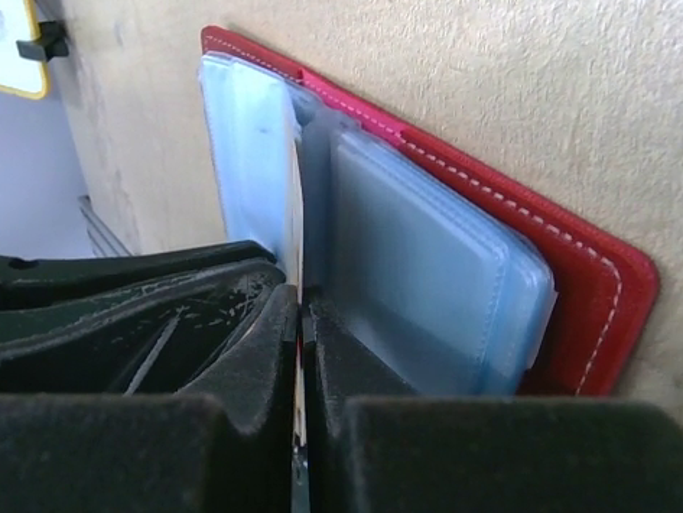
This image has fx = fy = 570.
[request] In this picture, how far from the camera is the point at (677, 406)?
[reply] 9.1 cm
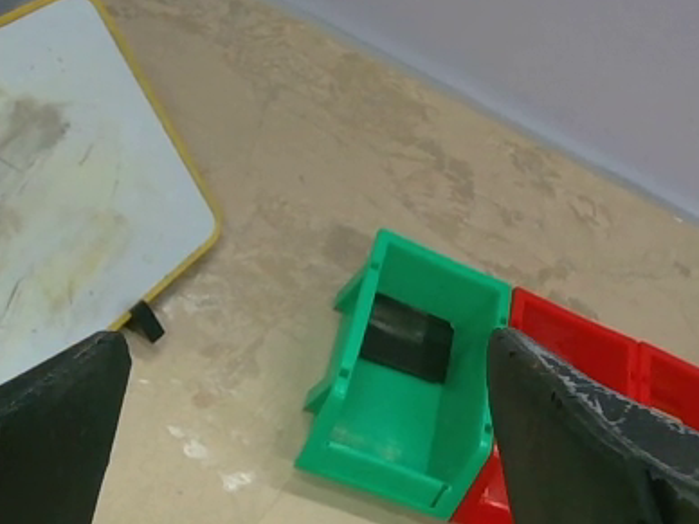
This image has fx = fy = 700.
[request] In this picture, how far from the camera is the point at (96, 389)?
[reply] 12.8 cm
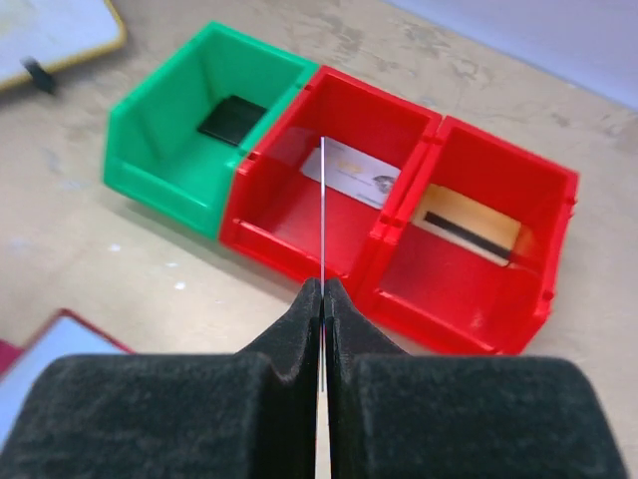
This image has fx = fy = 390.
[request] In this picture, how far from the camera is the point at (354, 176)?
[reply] 39.0 cm
